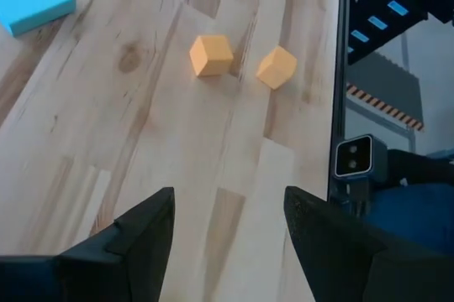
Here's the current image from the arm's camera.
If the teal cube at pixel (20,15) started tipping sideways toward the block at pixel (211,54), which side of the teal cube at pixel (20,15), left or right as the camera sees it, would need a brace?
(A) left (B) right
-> (B)
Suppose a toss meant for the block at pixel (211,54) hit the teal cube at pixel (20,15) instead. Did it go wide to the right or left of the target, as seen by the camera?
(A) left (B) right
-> (A)
